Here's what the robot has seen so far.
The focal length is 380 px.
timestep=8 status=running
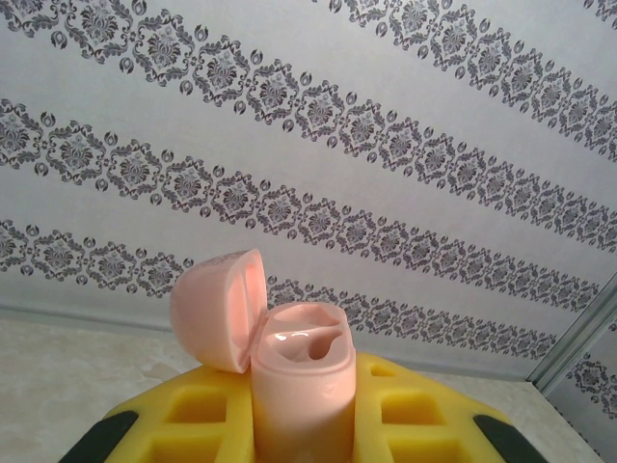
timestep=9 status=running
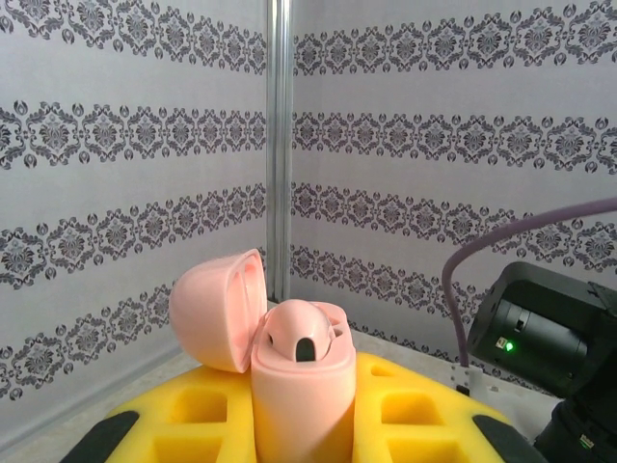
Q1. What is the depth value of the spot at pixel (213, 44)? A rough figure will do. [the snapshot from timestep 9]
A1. Approximately 593 millimeters.

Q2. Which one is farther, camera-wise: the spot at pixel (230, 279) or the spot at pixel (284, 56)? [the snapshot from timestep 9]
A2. The spot at pixel (284, 56).

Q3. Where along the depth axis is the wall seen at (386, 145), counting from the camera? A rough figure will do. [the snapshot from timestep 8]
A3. Approximately 490 millimeters.

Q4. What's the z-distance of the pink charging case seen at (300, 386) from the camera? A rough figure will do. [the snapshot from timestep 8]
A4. Approximately 66 millimeters.

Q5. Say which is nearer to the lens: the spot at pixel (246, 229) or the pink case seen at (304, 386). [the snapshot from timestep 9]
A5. The pink case seen at (304, 386).

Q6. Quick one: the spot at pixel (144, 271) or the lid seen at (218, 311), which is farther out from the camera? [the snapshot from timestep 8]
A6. The spot at pixel (144, 271).

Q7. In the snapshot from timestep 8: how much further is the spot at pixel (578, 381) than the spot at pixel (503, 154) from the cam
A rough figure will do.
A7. Approximately 227 millimeters.

